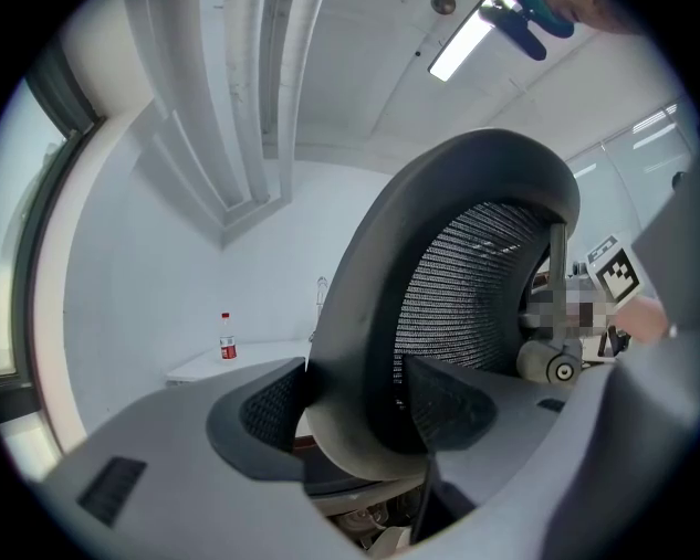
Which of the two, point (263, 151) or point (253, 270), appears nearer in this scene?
point (253, 270)

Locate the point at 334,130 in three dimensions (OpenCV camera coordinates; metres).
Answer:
(-0.206, -1.911, 1.697)

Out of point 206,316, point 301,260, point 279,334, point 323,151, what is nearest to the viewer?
point 206,316

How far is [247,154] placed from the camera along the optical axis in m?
0.744

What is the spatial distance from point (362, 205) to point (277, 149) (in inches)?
45.61

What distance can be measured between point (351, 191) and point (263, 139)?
1.229m

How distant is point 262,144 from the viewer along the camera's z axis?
1406 mm

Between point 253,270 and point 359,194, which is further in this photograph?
point 359,194

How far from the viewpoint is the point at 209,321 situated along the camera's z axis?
0.841 metres

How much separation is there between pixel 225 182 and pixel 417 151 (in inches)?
101.27

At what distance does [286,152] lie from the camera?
0.802 meters

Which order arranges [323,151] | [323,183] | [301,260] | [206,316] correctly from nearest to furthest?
[206,316], [301,260], [323,183], [323,151]

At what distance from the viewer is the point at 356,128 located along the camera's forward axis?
1.685m

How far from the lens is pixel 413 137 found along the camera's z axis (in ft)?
6.331

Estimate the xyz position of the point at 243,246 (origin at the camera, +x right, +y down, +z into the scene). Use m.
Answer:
(-0.800, -0.248, 1.124)

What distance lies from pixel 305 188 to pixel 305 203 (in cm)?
16.8

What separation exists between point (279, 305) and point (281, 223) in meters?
0.640

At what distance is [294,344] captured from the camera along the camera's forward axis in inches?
40.17

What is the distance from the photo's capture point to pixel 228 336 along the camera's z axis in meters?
0.594

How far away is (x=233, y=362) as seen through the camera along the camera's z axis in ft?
1.973

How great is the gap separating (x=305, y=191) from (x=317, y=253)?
588 millimetres

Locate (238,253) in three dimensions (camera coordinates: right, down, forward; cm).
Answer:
(-83.4, -19.6, 110.5)
